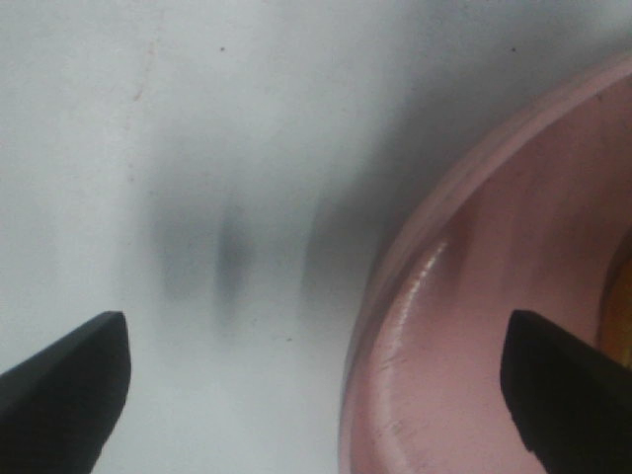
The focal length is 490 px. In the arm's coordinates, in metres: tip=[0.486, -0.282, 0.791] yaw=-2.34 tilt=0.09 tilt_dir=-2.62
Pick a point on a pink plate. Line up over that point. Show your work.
Pink plate: pixel (395, 327)
Going straight down, the gripper lands at: (307, 289)
Error right in the picture ≈ 0.027 m
Error up in the picture ≈ -0.012 m
Picture right, in the arm's axes = (cos(yaw), sin(yaw)) = (cos(-2.34), sin(-2.34)) = (-0.696, -0.718)
Picture up, in the arm's axes = (-sin(yaw), cos(yaw)) = (0.718, -0.696)
Move = error right × picture right + error up × picture up = 0.027 × (-0.696, -0.718) + (-0.012) × (0.718, -0.696) = (-0.027, -0.011) m
Goal = tip + move = (0.486, -0.282) + (-0.027, -0.011) = (0.459, -0.293) m
Distance to move = √((-0.027)² + (-0.011)²) = 0.029 m
Already lined up (within 0.02 m)? 0.029 ≥ 0.02, so no
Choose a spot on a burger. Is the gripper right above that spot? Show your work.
Burger: pixel (622, 307)
Going straight down, the gripper lands at: (307, 289)
Error right in the picture ≈ 0.092 m
Error up in the picture ≈ -0.003 m
Picture right, in the arm's axes = (cos(yaw), sin(yaw)) = (cos(-2.34), sin(-2.34)) = (-0.696, -0.718)
Picture up, in the arm's axes = (-sin(yaw), cos(yaw)) = (0.718, -0.696)
Move = error right × picture right + error up × picture up = 0.092 × (-0.696, -0.718) + (-0.003) × (0.718, -0.696) = (-0.066, -0.064) m
Goal = tip + move = (0.486, -0.282) + (-0.066, -0.064) = (0.420, -0.346) m
Distance to move = √((-0.066)² + (-0.064)²) = 0.092 m
Lined up (within 0.02 m)? 0.092 ≥ 0.02, so no
